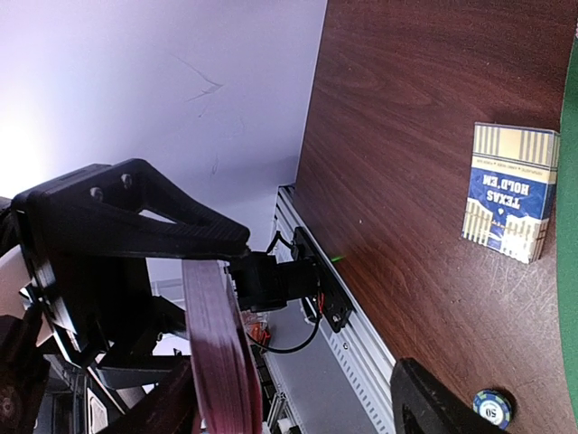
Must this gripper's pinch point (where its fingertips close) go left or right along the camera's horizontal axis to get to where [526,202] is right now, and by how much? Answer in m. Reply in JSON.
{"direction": "right", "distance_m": 0.154}

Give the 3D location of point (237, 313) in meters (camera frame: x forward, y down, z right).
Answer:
(0.084, 0.028, -0.016)

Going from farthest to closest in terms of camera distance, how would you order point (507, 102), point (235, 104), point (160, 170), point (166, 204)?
point (160, 170) → point (235, 104) → point (507, 102) → point (166, 204)

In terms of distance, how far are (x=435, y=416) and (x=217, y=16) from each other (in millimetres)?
519

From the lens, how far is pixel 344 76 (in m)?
0.384

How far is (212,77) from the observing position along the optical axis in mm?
461

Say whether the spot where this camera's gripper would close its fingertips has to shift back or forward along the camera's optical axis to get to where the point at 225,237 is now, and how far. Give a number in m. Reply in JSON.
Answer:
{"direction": "forward", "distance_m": 0.017}

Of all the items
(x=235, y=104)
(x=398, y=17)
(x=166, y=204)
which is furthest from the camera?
(x=235, y=104)

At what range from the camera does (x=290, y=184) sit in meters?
0.636

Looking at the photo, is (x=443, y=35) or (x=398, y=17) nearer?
(x=443, y=35)

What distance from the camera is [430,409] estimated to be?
0.060m

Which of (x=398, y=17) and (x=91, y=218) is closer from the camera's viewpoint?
(x=91, y=218)

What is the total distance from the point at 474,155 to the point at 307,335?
47.6 cm

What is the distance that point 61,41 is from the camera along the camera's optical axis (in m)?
0.329

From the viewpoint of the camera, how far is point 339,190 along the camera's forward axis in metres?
0.428

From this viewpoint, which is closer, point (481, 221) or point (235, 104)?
point (481, 221)

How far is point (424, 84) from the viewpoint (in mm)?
261

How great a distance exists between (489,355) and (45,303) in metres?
0.315

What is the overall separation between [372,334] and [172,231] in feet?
1.126

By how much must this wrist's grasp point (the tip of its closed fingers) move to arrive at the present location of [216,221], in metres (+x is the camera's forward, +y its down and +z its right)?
(0.026, -0.052, -0.032)

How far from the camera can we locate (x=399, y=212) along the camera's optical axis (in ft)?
1.039

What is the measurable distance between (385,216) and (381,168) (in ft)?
0.180

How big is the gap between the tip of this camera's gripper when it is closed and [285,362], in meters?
0.696

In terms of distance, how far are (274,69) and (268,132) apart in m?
0.121

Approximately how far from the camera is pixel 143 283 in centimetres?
16.9

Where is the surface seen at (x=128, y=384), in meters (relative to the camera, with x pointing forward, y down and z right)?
(0.124, 0.086, -0.084)

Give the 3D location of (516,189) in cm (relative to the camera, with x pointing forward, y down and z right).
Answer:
(17.1, -1.7, 15.2)
